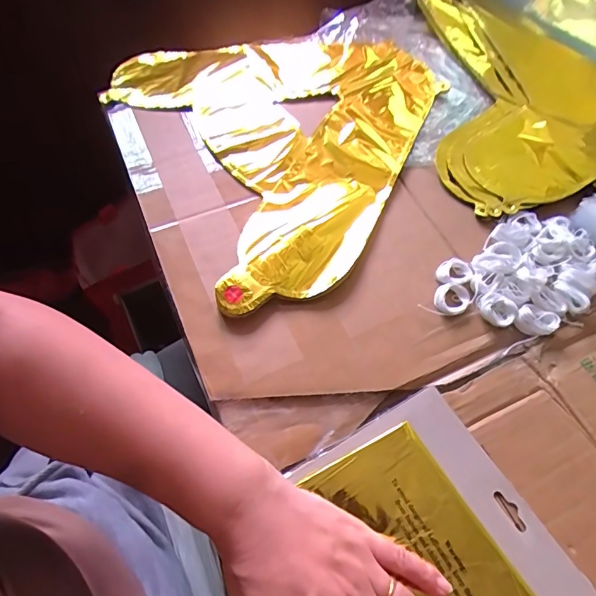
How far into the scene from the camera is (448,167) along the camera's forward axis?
478 mm

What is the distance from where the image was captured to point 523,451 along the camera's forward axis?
33.1cm

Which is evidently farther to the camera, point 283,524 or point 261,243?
point 261,243

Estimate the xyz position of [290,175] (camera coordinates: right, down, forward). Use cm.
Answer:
(-0.8, -12.8, 47.2)

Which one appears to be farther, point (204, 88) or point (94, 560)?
point (204, 88)

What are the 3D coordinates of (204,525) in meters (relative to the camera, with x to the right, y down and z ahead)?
(-0.055, 0.133, 0.264)

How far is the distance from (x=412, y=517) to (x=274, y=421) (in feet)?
0.38

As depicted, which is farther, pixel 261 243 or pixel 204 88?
pixel 204 88

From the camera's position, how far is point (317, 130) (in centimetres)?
50.7

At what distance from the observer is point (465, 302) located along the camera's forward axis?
1.278 ft

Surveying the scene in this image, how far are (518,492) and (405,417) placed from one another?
0.09 m

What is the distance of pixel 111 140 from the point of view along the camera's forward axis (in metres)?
0.59

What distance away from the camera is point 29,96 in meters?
0.40

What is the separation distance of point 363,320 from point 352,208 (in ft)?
0.39

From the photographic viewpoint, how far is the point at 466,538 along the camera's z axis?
0.975ft

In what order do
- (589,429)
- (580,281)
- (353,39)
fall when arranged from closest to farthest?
1. (589,429)
2. (580,281)
3. (353,39)

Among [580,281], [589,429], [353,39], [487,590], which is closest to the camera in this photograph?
[487,590]

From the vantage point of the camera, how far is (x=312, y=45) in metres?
0.63

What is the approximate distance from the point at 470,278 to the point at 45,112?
436 mm

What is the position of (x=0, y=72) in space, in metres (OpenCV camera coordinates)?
(-0.226, -0.171, 0.345)

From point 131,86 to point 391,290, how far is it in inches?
16.83

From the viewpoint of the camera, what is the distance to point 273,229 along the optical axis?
0.43 m

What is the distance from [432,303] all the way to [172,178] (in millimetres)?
300
